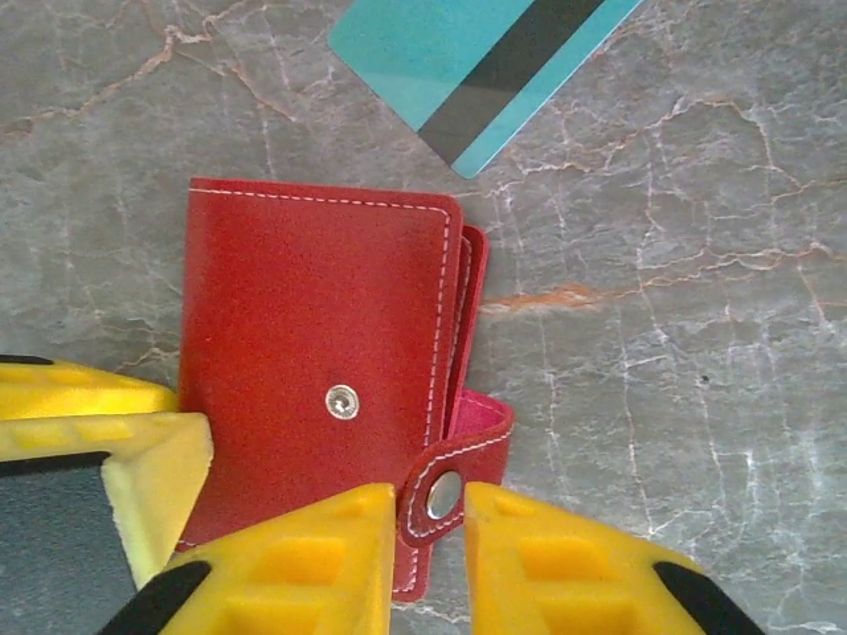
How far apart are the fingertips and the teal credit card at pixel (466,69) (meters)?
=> roughly 0.102 m
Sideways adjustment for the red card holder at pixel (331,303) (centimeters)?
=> left: 2.3 cm
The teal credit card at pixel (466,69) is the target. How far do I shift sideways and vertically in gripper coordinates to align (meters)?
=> right: 0.009 m, then up: 0.071 m
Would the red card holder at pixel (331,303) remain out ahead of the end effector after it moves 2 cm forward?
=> yes
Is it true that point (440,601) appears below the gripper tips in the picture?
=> yes
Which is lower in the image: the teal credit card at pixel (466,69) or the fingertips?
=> the fingertips
